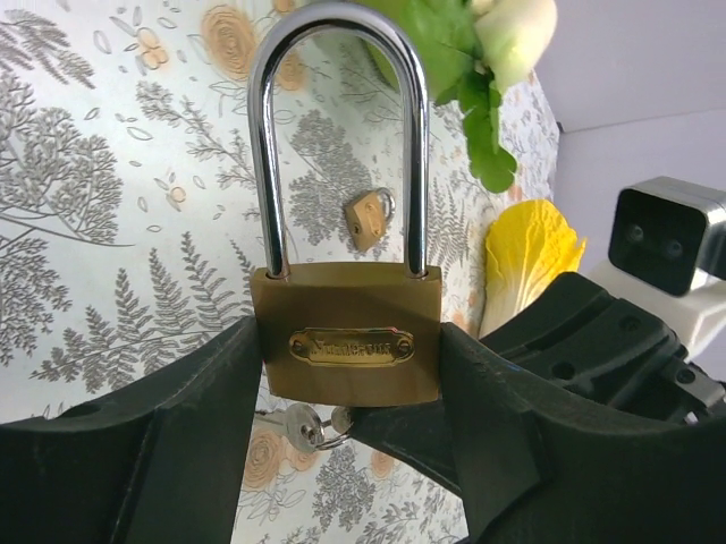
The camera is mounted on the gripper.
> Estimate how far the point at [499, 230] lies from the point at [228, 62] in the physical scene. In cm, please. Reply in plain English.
They're about 39.2 centimetres apart.
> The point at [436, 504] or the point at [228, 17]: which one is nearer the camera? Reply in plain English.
the point at [228, 17]
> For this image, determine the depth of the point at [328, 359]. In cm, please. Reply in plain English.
About 13.5 centimetres.
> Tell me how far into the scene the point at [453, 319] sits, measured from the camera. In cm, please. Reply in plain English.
Maybe 48.9 centimetres.
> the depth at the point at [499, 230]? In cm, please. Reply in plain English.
It's roughly 54.0 centimetres from the lens.
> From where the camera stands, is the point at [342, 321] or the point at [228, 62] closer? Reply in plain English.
Should be the point at [342, 321].
